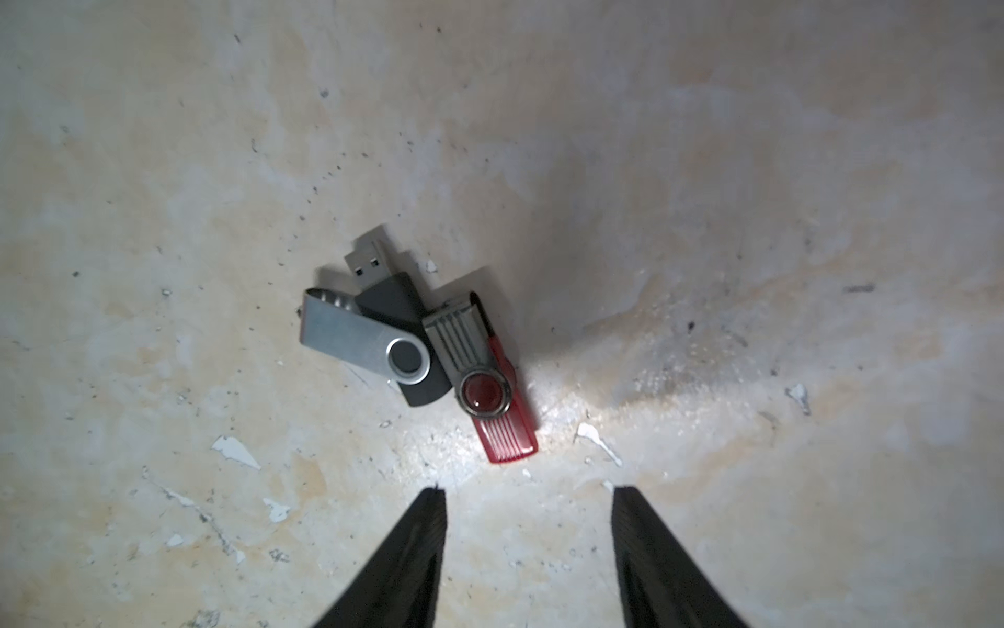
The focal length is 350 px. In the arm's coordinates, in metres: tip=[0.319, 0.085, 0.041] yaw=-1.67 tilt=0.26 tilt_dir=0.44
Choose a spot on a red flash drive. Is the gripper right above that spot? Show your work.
Red flash drive: at (506, 430)
Where the gripper would land: (523, 449)
Gap right in the image ≈ -0.006 m
Gap up in the image ≈ 0.006 m
Image right, in the arm's axes = (cos(yaw), sin(yaw)) = (cos(-1.67), sin(-1.67)) = (-0.099, -0.995)
Image up, in the arm's axes = (-sin(yaw), cos(yaw)) = (0.995, -0.099)
Move = gap right × image right + gap up × image up = -0.006 × (-0.099, -0.995) + 0.006 × (0.995, -0.099) = (0.007, 0.005) m
New position = tip + move = (0.319, 0.085) + (0.007, 0.005) = (0.326, 0.090) m
Length of the move = √(0.007² + 0.005²) = 0.009 m
Lined up (within 0.02 m)? 0.009 < 0.02, so yes
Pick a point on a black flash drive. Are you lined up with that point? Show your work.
Black flash drive: at (392, 303)
Where the gripper would land: (523, 449)
Gap right in the image ≈ -0.043 m
Gap up in the image ≈ 0.046 m
Image right, in the arm's axes = (cos(yaw), sin(yaw)) = (cos(-1.67), sin(-1.67)) = (-0.099, -0.995)
Image up, in the arm's axes = (-sin(yaw), cos(yaw)) = (0.995, -0.099)
Move = gap right × image right + gap up × image up = -0.043 × (-0.099, -0.995) + 0.046 × (0.995, -0.099) = (0.050, 0.038) m
New position = tip + move = (0.319, 0.085) + (0.050, 0.038) = (0.369, 0.123) m
Length of the move = √(0.050² + 0.038²) = 0.063 m
Lined up (within 0.02 m)? 0.063 ≥ 0.02, so no
